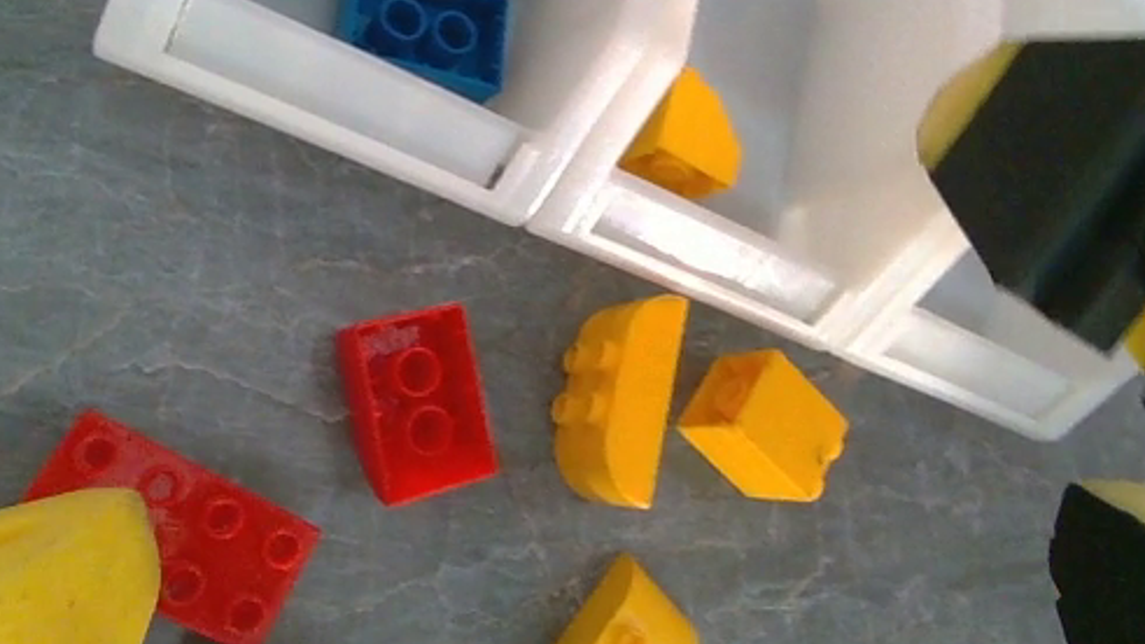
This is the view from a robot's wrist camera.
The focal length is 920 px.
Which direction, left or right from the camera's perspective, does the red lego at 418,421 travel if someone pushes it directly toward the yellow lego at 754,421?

Right.

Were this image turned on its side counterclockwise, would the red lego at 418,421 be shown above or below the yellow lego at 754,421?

Below.

